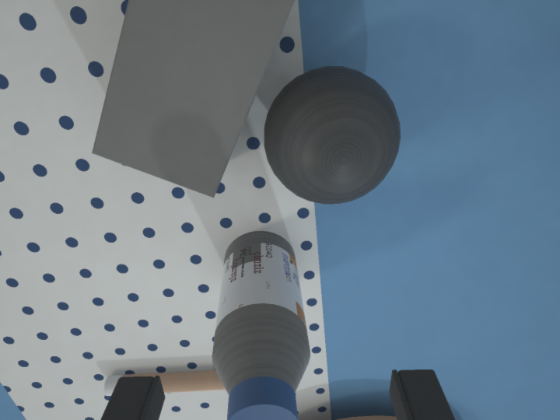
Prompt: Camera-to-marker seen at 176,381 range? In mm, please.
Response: About 296 mm.

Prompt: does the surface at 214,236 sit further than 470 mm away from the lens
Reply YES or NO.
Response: NO.

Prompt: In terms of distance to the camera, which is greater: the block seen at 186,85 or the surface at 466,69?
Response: The surface at 466,69.

